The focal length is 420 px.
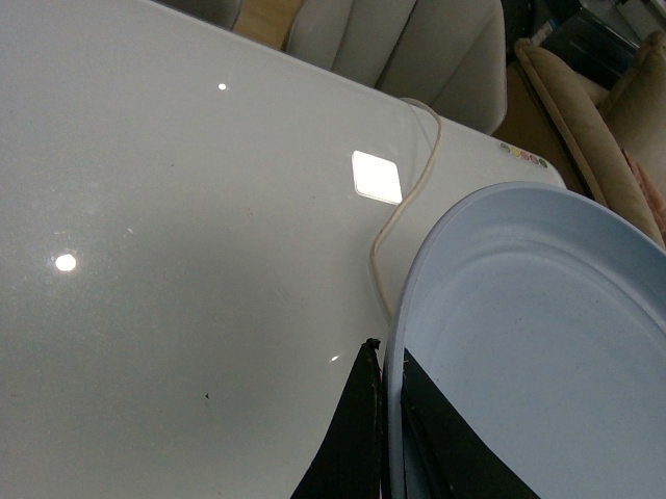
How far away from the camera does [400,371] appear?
0.275 ft

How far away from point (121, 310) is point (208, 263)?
86 millimetres

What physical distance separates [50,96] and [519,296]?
457 millimetres

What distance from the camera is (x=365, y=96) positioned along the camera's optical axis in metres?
0.663

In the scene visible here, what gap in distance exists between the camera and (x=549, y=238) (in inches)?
6.66

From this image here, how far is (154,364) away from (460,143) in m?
0.611

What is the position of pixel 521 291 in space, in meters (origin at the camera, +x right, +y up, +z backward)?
(0.072, -0.014, -0.158)

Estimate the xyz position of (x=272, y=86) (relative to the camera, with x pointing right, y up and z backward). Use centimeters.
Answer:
(-8.4, 23.1, -56.7)

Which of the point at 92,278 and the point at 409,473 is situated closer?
the point at 409,473

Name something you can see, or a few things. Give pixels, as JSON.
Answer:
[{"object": "cream cord", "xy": [401, 208]}]

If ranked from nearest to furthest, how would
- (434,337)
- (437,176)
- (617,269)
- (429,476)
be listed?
1. (429,476)
2. (434,337)
3. (617,269)
4. (437,176)

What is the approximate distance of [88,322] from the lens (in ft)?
1.025

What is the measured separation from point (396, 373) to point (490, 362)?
0.065 metres

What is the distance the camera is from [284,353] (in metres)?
0.374

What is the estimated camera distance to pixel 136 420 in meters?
0.295

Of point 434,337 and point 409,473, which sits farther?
point 434,337

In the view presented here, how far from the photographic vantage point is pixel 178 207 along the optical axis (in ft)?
1.320

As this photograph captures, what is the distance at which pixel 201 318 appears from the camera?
0.355m
